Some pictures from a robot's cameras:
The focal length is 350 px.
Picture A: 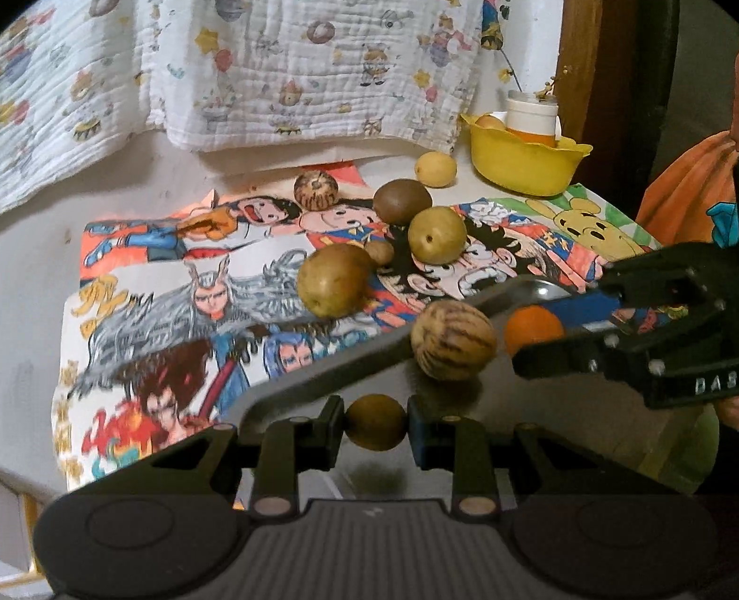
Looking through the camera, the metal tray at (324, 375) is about 21.0 centimetres away.
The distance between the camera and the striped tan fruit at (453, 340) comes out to 19.1 centimetres.
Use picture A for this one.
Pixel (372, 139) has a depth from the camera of 47.3 centimetres.
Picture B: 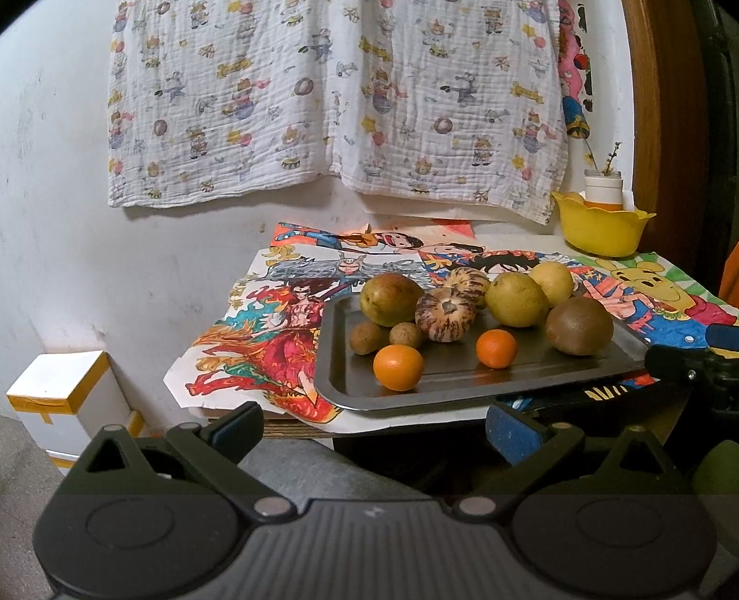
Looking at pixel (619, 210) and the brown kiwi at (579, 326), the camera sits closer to the brown kiwi at (579, 326).
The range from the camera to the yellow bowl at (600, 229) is 51.8 centimetres.
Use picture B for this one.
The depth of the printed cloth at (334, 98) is 55.3 centimetres.
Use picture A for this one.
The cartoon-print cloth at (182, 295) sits 26.7 centimetres from the camera.
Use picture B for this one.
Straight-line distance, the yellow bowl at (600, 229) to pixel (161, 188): 85.6 centimetres.
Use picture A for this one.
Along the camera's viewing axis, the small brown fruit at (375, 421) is 13.6 centimetres out.
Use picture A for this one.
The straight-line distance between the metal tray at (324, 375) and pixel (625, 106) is 75.8 centimetres.
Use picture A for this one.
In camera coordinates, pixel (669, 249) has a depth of 15.8 centimetres.
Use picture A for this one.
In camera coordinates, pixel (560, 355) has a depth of 13.8 centimetres.
